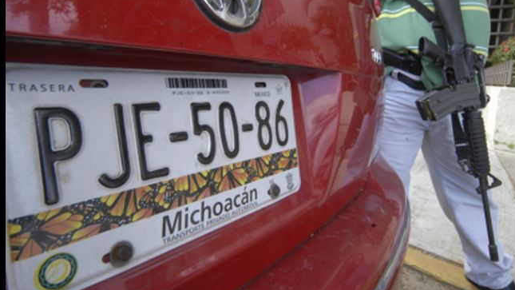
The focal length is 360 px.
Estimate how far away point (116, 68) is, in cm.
38.4
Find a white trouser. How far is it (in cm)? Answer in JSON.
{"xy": [443, 179], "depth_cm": 107.9}
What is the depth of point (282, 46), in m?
0.47
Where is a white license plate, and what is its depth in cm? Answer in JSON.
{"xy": [132, 167], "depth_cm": 39.2}
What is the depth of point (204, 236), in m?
0.43
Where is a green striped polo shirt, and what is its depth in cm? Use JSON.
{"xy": [405, 16], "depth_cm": 98.4}
